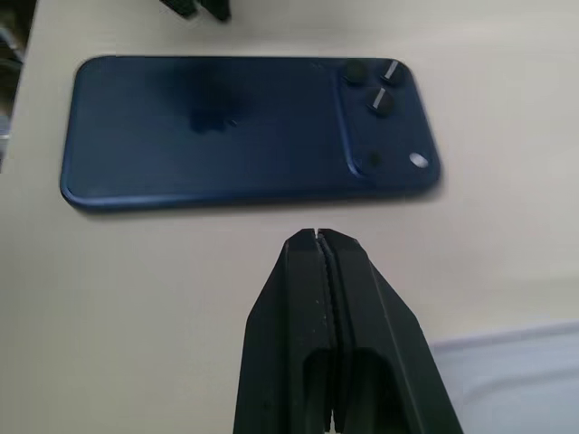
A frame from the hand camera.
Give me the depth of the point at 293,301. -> The point at 293,301 has a depth from the camera of 6.4cm.
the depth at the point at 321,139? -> From where the picture was taken, the point at 321,139 is about 15.3cm away.
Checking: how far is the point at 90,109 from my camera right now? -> Seen from the camera, the point at 90,109 lies at a depth of 14.7cm.
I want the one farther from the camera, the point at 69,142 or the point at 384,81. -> For the point at 69,142 versus the point at 384,81, the deeper object is the point at 384,81.
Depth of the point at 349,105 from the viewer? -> The point at 349,105 is at a depth of 16.1cm.
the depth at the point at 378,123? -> Along the camera's viewing axis, the point at 378,123 is 15.8cm out.
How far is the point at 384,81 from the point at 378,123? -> The vector from the point at 384,81 to the point at 378,123 has a length of 2.4cm.
